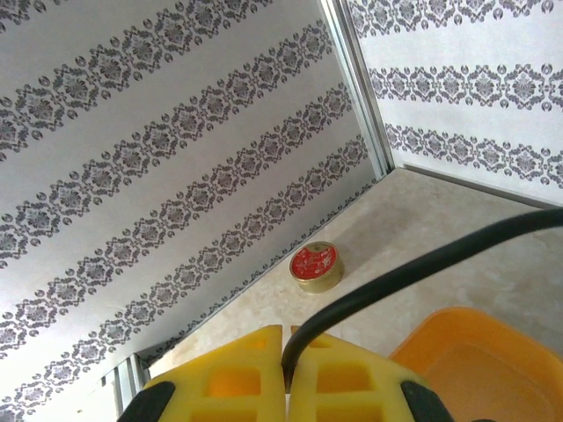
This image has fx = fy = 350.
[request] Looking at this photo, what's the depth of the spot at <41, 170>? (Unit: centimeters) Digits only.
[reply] 54.2
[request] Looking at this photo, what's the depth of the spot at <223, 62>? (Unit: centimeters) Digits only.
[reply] 61.9
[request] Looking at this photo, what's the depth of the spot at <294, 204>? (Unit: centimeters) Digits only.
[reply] 80.1
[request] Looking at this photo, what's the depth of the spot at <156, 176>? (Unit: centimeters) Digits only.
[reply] 63.1
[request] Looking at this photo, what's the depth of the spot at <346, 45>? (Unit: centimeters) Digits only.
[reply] 69.9
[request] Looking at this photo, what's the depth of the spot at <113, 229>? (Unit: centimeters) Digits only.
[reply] 62.5
